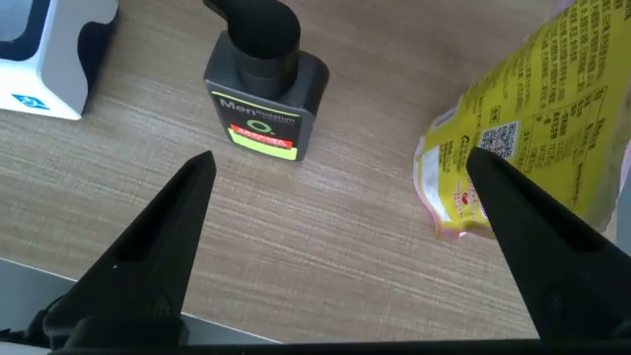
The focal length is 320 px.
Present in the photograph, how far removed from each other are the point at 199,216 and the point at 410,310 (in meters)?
0.20

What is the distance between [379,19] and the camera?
0.31 metres

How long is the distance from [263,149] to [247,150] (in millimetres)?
25

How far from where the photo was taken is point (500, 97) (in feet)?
0.67

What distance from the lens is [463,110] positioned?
0.770ft

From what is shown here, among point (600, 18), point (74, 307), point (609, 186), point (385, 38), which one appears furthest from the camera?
point (385, 38)

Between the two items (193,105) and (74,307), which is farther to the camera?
(193,105)

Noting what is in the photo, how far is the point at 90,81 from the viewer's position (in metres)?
0.24

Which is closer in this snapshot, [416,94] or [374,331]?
[374,331]

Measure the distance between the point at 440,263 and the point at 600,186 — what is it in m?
0.16

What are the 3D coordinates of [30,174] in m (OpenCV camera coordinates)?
(-0.213, -0.001, 0.237)

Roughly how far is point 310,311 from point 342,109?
6.59 inches

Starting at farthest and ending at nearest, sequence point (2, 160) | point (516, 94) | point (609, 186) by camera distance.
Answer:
point (2, 160), point (516, 94), point (609, 186)

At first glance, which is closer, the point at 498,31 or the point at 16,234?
the point at 16,234

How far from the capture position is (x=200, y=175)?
0.10 metres

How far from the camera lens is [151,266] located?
0.07 metres

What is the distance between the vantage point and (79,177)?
0.24 metres

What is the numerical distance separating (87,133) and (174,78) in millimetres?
80

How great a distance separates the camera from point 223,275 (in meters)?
0.24

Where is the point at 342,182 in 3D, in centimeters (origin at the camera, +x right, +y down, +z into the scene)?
(2.3, 0.6, 26.7)

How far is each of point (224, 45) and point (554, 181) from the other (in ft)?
0.56

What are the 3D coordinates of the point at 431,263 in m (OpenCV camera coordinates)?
(0.094, 0.071, 0.260)

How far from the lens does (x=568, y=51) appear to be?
164 mm
